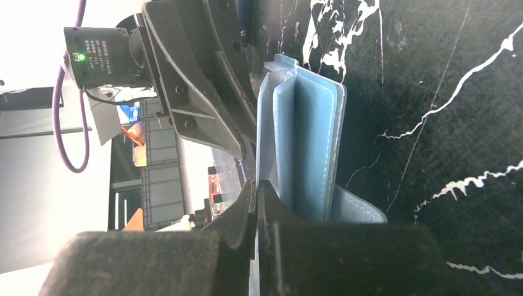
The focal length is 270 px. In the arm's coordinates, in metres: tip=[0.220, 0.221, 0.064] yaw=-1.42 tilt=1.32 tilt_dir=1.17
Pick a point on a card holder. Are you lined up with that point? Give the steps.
Card holder: at (308, 142)
Going straight down, the gripper lands at: (334, 170)
Offset right in the image ≈ 0.028 m (as if seen from straight overhead; perspective puts the point's pixel left of the landing spot)
Offset up in the image ≈ 0.029 m
Image right, in the arm's axes = (cos(yaw), sin(yaw)) = (cos(-1.42), sin(-1.42)) = (0.150, -0.989)
Image up, in the arm's axes = (-sin(yaw), cos(yaw)) = (0.989, 0.150)
Move = offset right · image right + offset up · image up = 0.028 · (0.150, -0.989) + 0.029 · (0.989, 0.150) = (0.033, -0.023) m
Goal = tip + move = (0.220, 0.221) + (0.033, -0.023) = (0.253, 0.198) m
Distance to move = √(0.033² + (-0.023)²) = 0.040 m
Lined up (within 0.02 m)? 0.040 ≥ 0.02, so no
